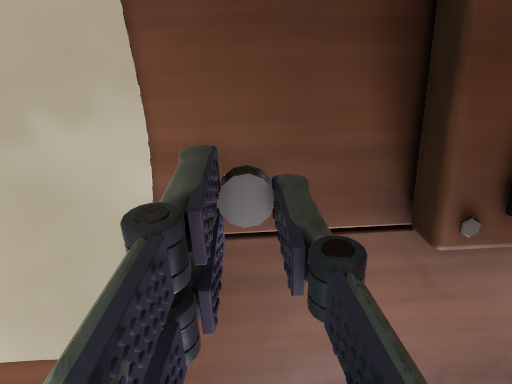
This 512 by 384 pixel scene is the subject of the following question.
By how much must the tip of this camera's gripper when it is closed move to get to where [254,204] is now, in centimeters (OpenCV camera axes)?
(0.2, -0.5, 1.0)

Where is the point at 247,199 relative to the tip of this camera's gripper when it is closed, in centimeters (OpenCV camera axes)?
(0.0, -0.7, 1.0)

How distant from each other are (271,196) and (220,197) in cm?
1.9

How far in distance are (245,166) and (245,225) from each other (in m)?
0.02

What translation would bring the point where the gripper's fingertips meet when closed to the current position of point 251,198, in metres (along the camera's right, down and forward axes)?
(0.001, -0.008, 0.010)

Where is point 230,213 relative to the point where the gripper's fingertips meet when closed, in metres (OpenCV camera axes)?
(-0.007, -0.002, 0.011)

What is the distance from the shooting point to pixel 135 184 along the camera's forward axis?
0.633 feet

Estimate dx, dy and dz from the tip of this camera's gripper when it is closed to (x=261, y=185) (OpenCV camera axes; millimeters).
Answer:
(5, -12, 8)

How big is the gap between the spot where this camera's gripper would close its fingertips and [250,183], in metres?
0.01

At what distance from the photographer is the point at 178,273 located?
9.4 centimetres

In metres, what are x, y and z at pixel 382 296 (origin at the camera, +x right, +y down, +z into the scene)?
(0.075, 0.062, 0.225)

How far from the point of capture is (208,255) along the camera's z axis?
10.4cm

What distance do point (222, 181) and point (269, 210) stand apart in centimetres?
2.2

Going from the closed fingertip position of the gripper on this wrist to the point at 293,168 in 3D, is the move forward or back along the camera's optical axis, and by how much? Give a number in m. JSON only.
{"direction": "forward", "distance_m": 0.062}

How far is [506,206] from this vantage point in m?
0.17

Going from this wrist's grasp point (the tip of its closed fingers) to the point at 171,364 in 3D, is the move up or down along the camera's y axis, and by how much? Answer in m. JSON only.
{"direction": "down", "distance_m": 0.030}

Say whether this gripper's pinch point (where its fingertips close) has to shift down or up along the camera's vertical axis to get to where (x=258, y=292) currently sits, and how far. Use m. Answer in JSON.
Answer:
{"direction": "down", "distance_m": 0.049}

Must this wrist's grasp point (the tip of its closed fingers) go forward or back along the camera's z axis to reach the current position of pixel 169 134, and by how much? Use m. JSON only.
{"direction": "forward", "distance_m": 0.053}

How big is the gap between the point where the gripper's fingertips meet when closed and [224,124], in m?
0.07

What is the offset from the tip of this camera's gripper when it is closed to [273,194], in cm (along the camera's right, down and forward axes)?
(0.9, -0.9, 0.8)
